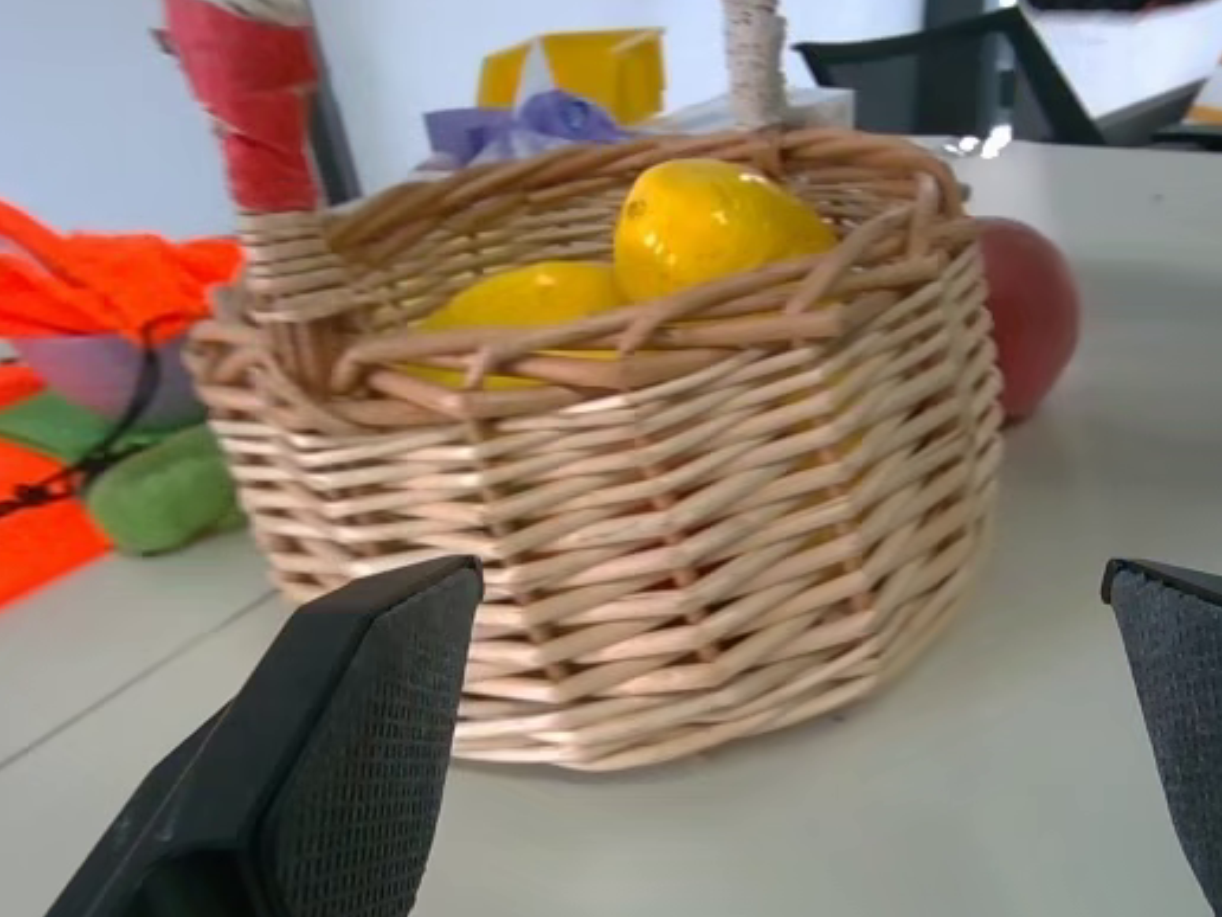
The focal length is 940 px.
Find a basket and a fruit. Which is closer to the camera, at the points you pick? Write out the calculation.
Basket: at (723, 520), depth ≈ 18.6 cm
Fruit: at (702, 221), depth ≈ 24.3 cm
Depths: 18.6 < 24.3
Closer: basket
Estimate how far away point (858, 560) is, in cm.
20.1
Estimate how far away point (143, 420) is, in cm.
35.3
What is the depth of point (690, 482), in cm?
17.8
